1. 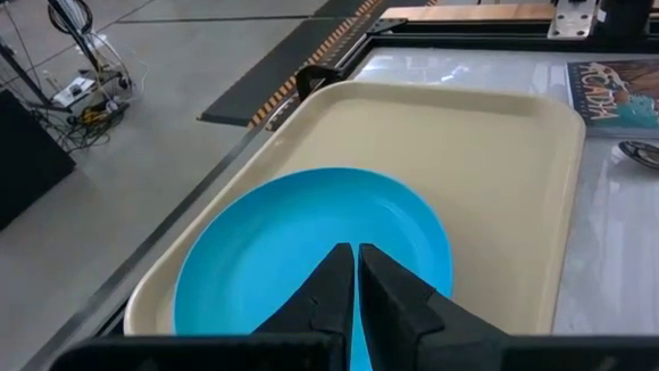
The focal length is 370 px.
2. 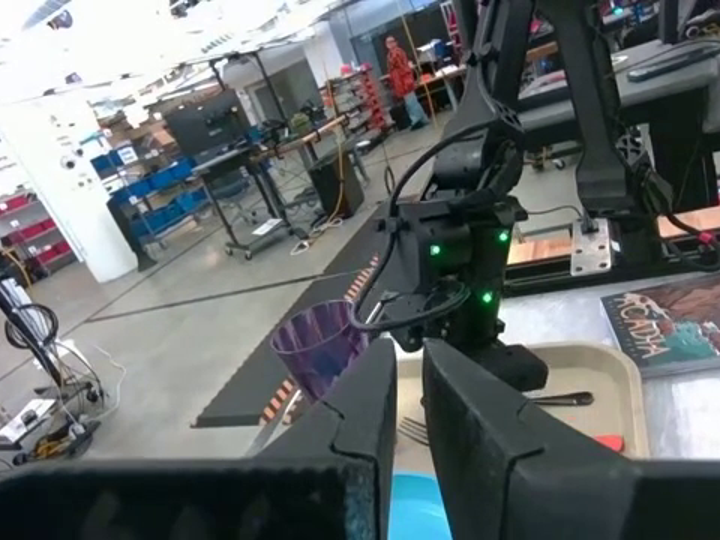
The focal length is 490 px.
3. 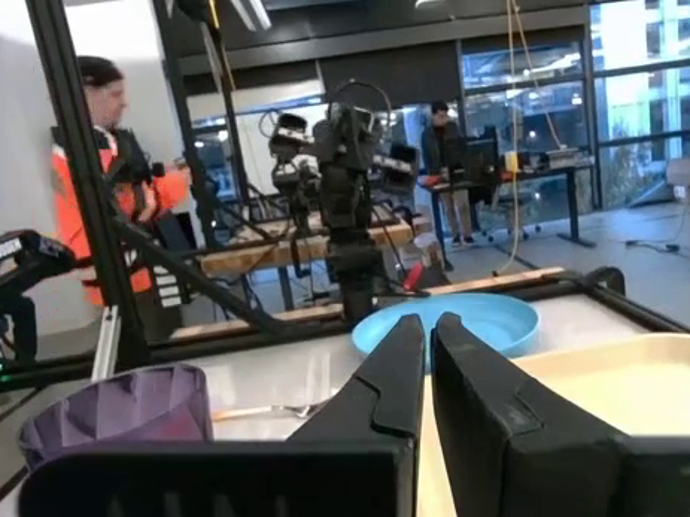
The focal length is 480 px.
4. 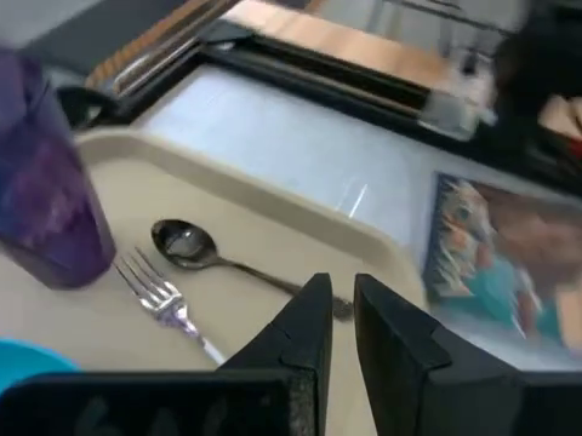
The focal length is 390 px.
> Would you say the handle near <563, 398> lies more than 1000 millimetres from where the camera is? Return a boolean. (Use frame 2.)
false
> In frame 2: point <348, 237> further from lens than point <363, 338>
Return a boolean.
true
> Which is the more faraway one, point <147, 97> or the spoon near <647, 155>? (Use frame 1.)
point <147, 97>
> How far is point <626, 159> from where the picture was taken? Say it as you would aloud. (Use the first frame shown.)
three hundred eighty millimetres
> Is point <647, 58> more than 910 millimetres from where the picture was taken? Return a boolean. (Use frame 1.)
false
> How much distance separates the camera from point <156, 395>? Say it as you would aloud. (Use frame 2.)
two thousand eight hundred twenty-eight millimetres
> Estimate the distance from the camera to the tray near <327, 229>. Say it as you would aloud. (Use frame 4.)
three hundred thirty-five millimetres
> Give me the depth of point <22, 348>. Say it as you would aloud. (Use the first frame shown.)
one thousand four hundred sixty-four millimetres
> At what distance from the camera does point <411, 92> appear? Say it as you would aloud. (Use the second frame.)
five thousand four hundred four millimetres
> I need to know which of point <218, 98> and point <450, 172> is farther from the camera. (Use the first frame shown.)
point <218, 98>
